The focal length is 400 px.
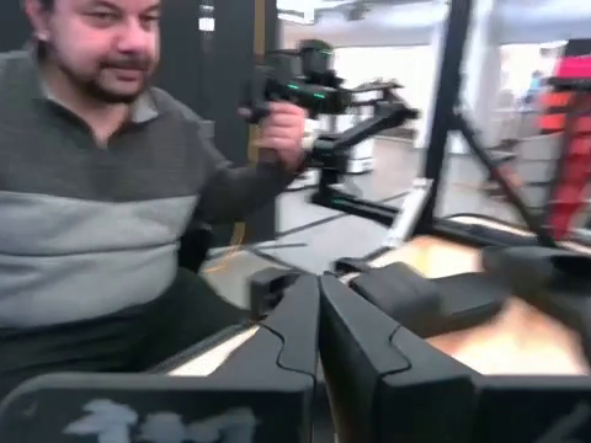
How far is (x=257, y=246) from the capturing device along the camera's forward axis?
8.445ft

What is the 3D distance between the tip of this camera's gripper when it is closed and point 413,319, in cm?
34.6

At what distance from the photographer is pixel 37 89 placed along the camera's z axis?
0.470 meters

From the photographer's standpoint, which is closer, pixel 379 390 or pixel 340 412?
pixel 379 390

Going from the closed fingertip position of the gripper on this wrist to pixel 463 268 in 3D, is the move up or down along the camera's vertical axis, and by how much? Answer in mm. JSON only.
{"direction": "down", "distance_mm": 54}

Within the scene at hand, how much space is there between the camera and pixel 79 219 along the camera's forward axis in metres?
0.504

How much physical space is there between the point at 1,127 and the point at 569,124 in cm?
242.7

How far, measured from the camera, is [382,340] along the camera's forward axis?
2.68 inches

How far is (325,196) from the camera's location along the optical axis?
0.900 m

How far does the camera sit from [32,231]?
0.472 meters

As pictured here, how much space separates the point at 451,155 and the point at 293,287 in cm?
70.6

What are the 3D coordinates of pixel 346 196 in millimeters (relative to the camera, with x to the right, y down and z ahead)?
(111, -55, 888)

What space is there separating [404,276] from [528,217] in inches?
13.02

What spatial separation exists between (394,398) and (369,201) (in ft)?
2.716

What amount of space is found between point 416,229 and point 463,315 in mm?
313

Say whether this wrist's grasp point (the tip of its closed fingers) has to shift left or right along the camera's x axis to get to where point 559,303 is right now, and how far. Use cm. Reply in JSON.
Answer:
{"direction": "right", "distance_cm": 31.0}

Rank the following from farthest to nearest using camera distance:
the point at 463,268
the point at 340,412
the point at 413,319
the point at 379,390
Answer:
the point at 463,268 → the point at 413,319 → the point at 340,412 → the point at 379,390

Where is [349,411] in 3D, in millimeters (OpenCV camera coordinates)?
(10, 36, 75)

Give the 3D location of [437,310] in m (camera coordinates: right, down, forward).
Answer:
(0.151, 0.095, 0.431)

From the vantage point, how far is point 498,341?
1.455 feet

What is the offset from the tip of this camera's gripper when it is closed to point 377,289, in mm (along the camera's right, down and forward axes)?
(82, 55, 325)

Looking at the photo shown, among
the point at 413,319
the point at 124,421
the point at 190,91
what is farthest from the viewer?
the point at 190,91

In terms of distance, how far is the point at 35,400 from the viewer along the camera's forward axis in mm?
34

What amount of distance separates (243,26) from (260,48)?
15.2cm

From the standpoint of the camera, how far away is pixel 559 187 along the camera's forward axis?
7.054 feet

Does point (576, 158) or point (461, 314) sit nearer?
point (461, 314)
